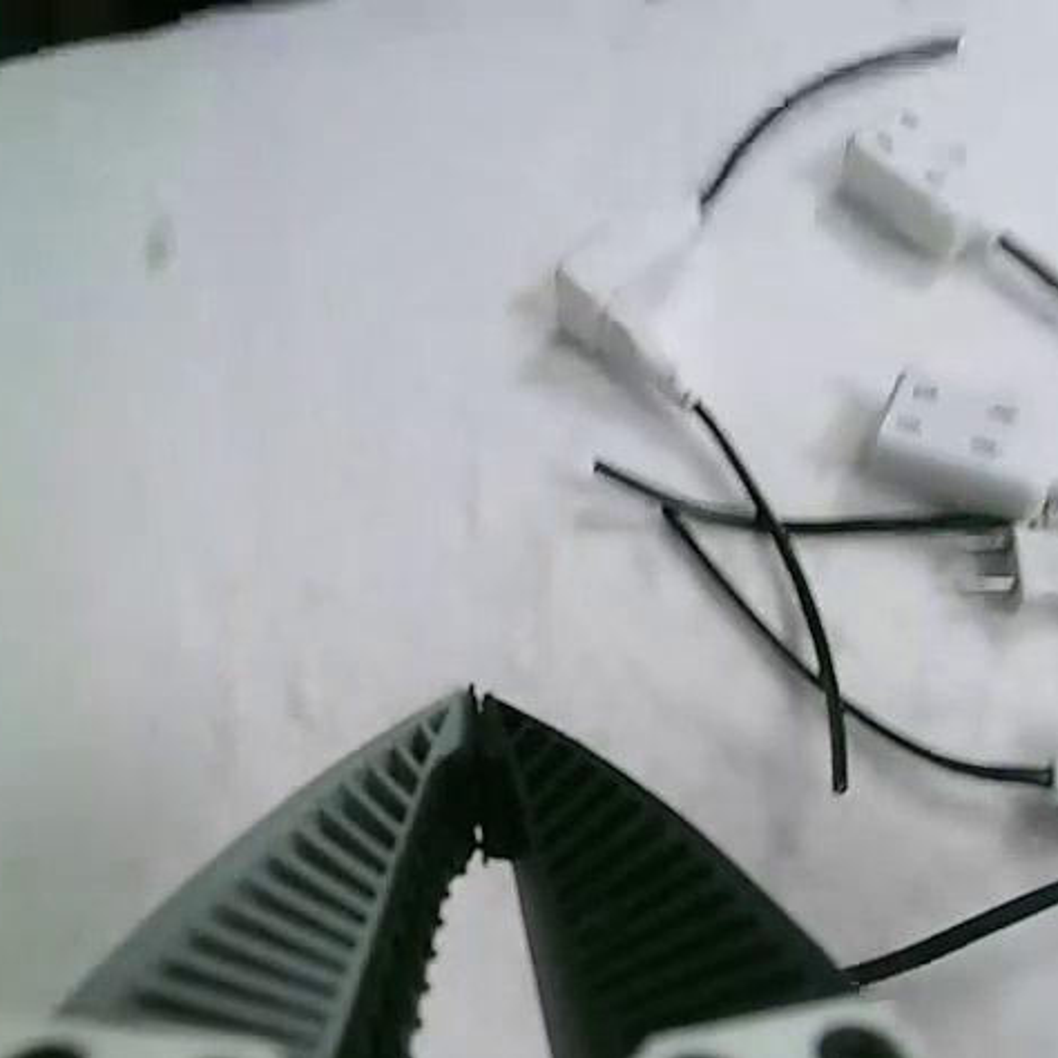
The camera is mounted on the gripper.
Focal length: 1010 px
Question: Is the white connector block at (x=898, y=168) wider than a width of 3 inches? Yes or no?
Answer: No

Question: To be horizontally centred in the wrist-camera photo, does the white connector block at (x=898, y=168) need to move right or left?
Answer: Left

